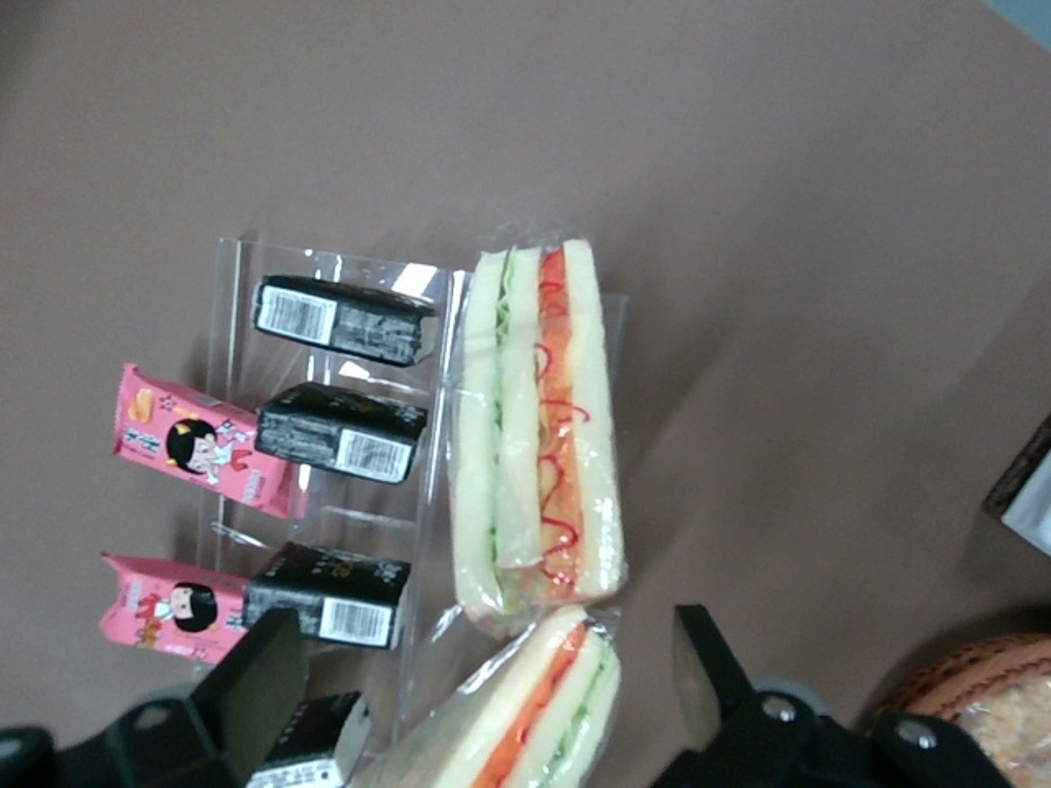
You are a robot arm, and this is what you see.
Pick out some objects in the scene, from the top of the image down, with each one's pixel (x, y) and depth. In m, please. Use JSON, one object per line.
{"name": "black snack package", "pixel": [386, 327], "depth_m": 0.282}
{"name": "black snack package", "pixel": [316, 424], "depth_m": 0.288}
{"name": "pink snack package", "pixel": [179, 430], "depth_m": 0.369}
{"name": "wrapped sandwich", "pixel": [536, 498], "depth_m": 0.194}
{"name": "clear plastic tray", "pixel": [408, 521], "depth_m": 0.439}
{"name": "black snack package", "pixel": [337, 595], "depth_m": 0.303}
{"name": "pink snack package", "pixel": [169, 606], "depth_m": 0.386}
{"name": "brown woven basket", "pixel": [945, 688], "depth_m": 0.399}
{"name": "wrapped sandwich", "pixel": [539, 713], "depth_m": 0.258}
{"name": "black snack package", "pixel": [324, 739], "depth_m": 0.324}

